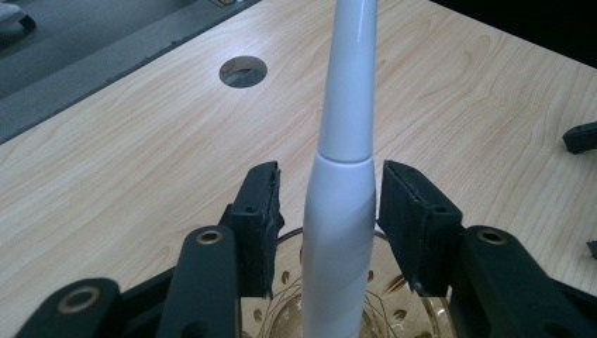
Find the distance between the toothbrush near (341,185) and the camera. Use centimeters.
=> 7.0
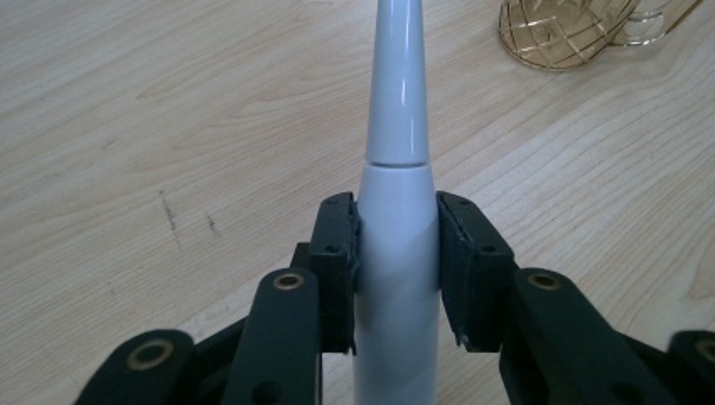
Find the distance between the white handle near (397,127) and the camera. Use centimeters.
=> 8.4
